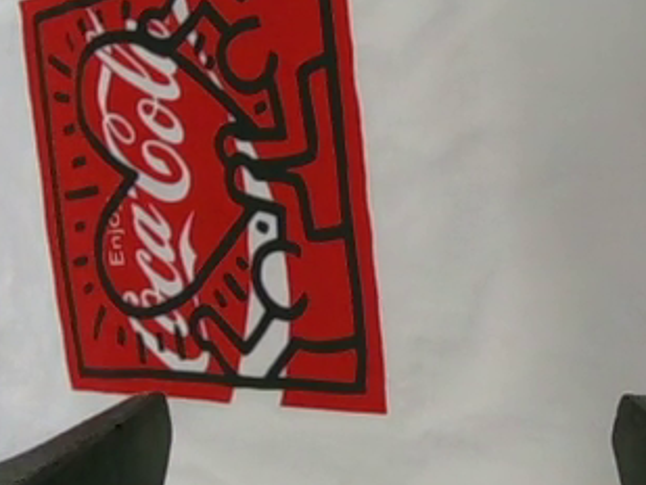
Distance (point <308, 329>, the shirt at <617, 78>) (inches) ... 8.2
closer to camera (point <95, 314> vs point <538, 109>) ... point <538, 109>
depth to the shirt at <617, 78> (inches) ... 13.1
